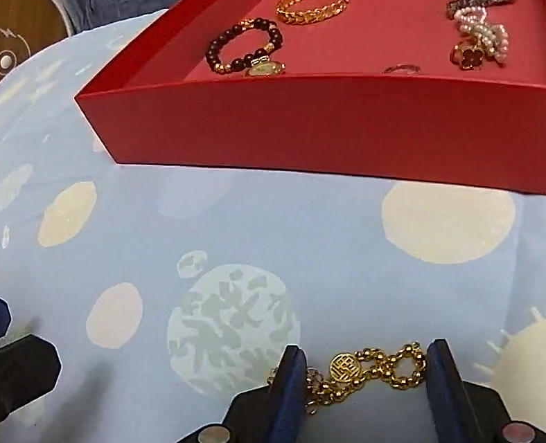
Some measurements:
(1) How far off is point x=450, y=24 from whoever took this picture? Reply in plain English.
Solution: Looking through the camera, point x=450, y=24 is about 0.240 m away.
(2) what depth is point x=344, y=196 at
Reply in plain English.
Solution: The distance from the camera to point x=344, y=196 is 0.169 m.
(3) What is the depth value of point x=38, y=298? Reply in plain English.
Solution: Relative to the camera, point x=38, y=298 sits at a depth of 0.191 m.
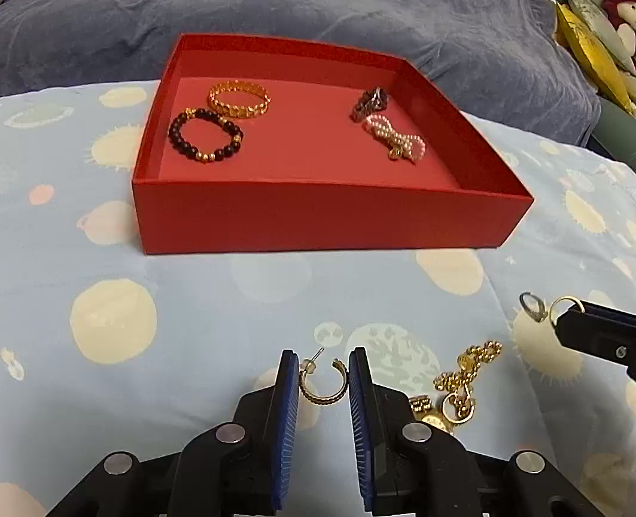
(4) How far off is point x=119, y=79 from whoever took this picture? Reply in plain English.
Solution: Looking through the camera, point x=119, y=79 is about 0.661 m away.
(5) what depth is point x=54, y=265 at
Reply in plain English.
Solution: The distance from the camera to point x=54, y=265 is 0.164 m.
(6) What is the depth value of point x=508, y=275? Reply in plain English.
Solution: Relative to the camera, point x=508, y=275 sits at a depth of 0.238 m.
